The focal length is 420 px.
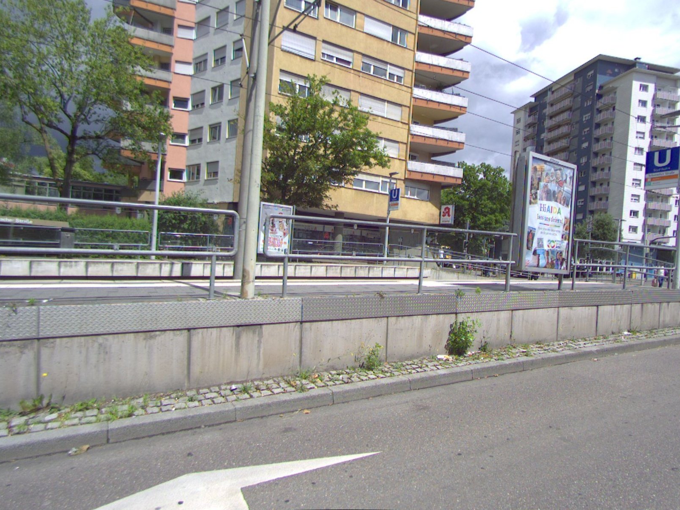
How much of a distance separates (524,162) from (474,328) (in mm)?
2766

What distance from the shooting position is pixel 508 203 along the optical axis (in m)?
6.77

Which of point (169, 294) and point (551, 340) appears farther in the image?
point (551, 340)

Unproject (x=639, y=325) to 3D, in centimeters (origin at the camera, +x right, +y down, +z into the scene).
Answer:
(624, 142, 858)

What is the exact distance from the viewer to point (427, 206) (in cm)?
3405

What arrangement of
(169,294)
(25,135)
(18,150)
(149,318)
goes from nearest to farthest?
(149,318), (169,294), (18,150), (25,135)

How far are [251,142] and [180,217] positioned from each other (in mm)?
20525

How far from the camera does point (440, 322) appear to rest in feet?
19.1

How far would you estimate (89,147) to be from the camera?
26.4m

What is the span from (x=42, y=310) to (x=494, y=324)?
566cm

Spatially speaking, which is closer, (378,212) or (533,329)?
(533,329)

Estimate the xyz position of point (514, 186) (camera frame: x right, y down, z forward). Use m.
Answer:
(2.84, -1.07, 6.75)

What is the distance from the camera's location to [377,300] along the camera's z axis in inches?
206

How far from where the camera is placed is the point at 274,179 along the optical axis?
2397 centimetres

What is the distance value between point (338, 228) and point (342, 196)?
236 cm

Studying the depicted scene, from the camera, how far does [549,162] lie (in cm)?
700

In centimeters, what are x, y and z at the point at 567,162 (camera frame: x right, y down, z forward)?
(400, -156, 727)

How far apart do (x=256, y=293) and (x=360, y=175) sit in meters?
27.3

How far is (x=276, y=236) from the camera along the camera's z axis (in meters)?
16.2

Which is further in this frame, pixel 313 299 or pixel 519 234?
pixel 519 234

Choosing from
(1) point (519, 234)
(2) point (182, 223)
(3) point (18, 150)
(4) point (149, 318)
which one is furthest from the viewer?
(3) point (18, 150)

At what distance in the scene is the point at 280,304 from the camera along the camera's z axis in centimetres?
456

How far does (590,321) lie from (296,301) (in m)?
5.95
